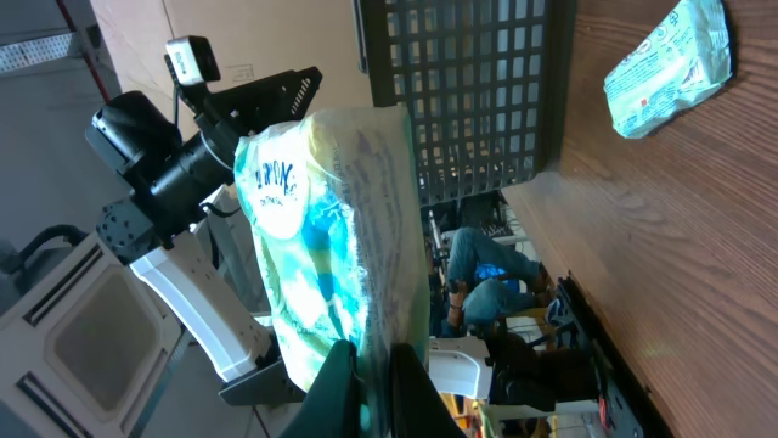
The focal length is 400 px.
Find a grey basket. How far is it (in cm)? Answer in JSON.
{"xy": [455, 50], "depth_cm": 49.9}
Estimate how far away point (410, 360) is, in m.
0.080
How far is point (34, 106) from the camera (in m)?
3.495
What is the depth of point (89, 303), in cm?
339.1
